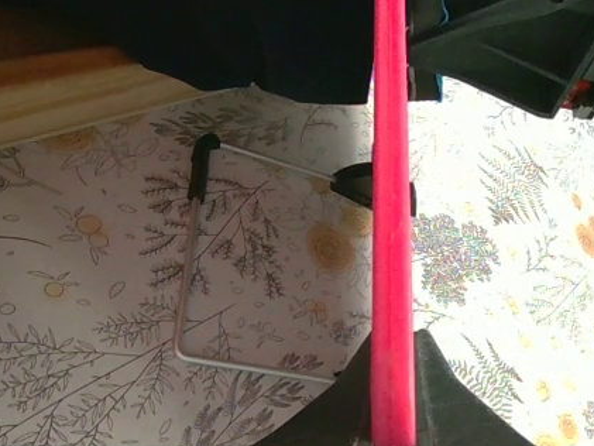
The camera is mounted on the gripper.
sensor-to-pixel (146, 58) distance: 34.4 cm
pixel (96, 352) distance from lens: 31.4 cm
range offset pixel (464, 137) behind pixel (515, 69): 31.4 cm
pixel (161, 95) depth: 39.8 cm
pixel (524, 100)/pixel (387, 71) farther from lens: pixel (524, 100)
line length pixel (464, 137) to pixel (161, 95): 32.1 cm
